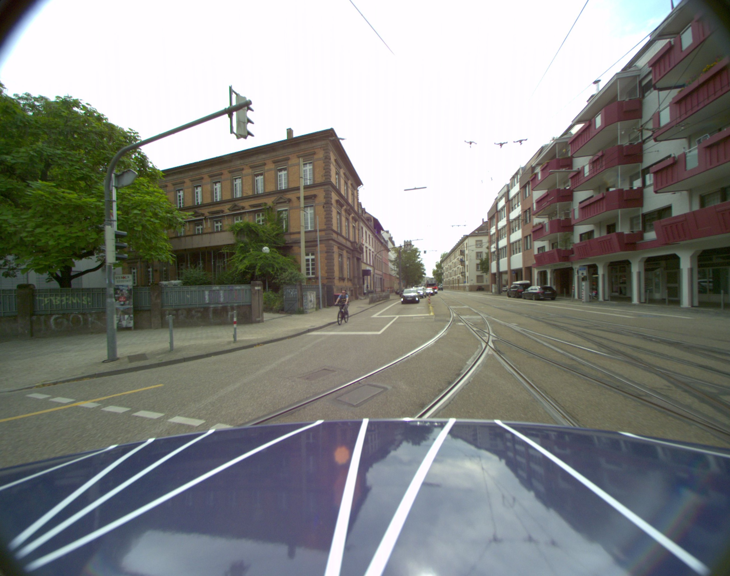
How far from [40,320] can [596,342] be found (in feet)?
59.5

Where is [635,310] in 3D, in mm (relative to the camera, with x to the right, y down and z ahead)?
(15930, 1131, 15182)

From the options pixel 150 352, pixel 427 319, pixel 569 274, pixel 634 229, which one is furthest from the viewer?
pixel 569 274

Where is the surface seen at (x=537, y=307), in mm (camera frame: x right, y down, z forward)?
(12756, 1230, 19098)

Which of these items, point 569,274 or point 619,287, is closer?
point 619,287

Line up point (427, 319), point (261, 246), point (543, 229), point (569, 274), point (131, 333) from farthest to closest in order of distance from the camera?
1. point (569, 274)
2. point (543, 229)
3. point (261, 246)
4. point (427, 319)
5. point (131, 333)

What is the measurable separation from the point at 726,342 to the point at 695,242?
29.8 ft

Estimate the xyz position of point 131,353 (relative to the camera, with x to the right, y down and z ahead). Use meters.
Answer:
(-6.74, 1.79, 7.34)

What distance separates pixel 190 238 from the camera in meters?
24.2

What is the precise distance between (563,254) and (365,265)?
23995 millimetres

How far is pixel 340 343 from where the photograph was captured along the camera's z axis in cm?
837

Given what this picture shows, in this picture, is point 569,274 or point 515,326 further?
point 569,274

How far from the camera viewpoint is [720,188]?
1198cm

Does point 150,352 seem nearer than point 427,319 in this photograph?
Yes

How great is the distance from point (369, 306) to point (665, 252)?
19.7 metres

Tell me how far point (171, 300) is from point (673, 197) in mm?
25760

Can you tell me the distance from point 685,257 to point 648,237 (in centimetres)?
271

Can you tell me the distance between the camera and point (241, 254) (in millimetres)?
20876

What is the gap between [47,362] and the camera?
654cm

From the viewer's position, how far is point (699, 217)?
1157 cm

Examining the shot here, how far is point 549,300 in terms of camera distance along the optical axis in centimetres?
2540

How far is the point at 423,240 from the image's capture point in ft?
124

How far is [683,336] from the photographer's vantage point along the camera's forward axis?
7846mm
